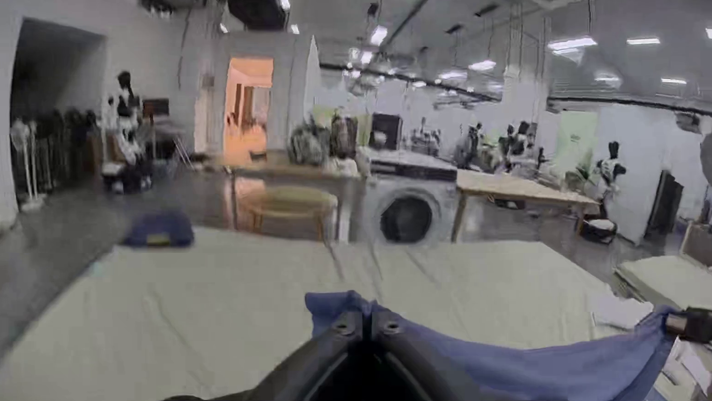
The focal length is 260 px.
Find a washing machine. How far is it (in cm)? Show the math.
Position in the image: (409, 200)
Edges: (363, 195), (457, 198)
Size in the image = √((457 - 363)² + (198 - 195)²) = 94 px
Real size ≈ 60.9 cm
Distance = focal length × real size / size in the image = 260 × 60.9 / 94 = 168.4 cm
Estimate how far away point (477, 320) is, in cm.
66.0
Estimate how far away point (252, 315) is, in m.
0.58
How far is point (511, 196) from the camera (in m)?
1.67
